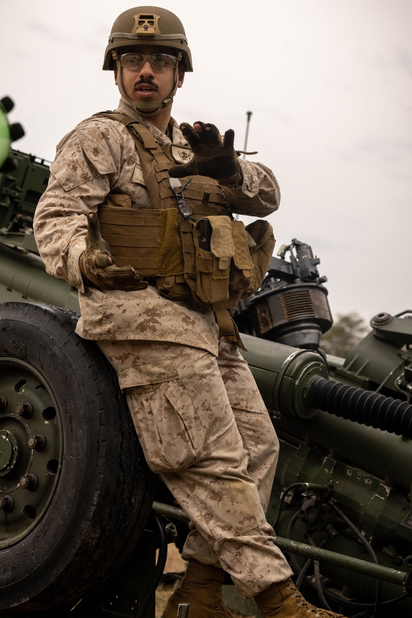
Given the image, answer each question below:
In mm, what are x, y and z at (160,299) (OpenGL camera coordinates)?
(-157, 33, -3127)

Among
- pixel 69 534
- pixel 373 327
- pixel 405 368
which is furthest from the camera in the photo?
pixel 373 327

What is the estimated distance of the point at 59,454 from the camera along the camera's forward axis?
126 inches

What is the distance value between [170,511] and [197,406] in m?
0.81

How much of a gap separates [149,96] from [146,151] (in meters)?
0.29

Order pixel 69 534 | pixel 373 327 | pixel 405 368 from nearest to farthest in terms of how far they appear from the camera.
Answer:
pixel 69 534 < pixel 405 368 < pixel 373 327

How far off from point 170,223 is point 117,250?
0.20m

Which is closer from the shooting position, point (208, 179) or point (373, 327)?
point (208, 179)

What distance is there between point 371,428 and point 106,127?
71.2 inches

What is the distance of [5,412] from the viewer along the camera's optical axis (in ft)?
11.1

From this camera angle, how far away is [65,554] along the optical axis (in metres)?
3.05

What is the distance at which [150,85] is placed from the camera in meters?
3.47

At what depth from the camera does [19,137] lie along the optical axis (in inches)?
76.6

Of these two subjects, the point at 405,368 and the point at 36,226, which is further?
the point at 405,368

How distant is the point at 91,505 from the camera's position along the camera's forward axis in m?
3.04

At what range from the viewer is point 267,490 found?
342cm

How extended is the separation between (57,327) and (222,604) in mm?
1179

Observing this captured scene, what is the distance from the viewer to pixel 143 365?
3.11 m

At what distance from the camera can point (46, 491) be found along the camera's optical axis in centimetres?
324

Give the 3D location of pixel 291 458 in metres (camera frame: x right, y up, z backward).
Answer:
(0.41, -0.72, -4.38)

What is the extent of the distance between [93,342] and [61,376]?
168 mm

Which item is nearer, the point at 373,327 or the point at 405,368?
the point at 405,368

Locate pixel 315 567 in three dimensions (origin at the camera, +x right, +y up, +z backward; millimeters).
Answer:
(464, -1098, -3894)
